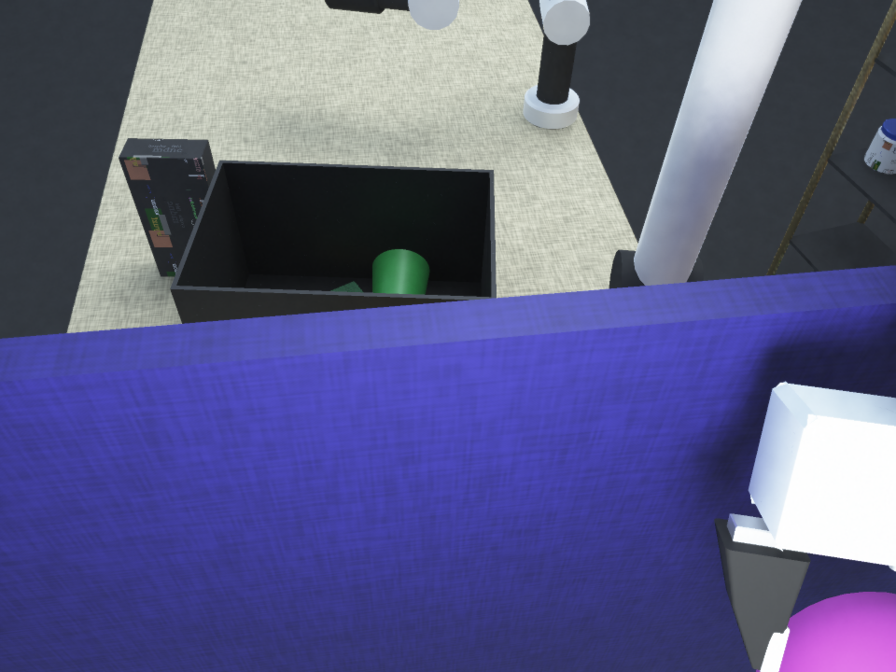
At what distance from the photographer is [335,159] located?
1.12 meters

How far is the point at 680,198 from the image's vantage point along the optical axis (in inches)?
23.75

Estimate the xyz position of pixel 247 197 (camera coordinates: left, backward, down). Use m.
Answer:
(0.227, -0.863, -0.157)

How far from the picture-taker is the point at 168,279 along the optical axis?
3.110 ft

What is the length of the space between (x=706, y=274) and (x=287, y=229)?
173.4cm

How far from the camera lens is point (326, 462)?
0.32 meters

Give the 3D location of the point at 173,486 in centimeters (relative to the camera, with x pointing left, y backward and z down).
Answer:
(11.5, -31.7, 6.3)

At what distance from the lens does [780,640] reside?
27.3 centimetres

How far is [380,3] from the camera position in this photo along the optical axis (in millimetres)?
1002

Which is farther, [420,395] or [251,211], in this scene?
[251,211]

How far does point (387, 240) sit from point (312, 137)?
13.51 inches

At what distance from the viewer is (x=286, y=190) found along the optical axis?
855 mm

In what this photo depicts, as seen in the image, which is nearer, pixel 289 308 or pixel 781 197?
pixel 289 308

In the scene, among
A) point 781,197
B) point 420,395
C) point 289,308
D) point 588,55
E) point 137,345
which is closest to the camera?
point 137,345

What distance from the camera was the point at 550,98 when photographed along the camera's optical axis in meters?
1.17

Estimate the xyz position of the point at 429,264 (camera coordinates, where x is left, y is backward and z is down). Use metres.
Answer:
(0.022, -0.933, -0.087)

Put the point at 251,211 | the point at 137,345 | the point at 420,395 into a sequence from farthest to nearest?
the point at 251,211 > the point at 420,395 > the point at 137,345

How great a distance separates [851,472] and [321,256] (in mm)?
756

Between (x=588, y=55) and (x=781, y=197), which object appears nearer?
(x=781, y=197)

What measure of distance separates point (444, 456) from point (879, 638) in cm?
17.4

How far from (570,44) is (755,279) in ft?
2.95

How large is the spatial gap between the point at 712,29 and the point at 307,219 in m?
0.51

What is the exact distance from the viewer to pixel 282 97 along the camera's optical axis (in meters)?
1.23
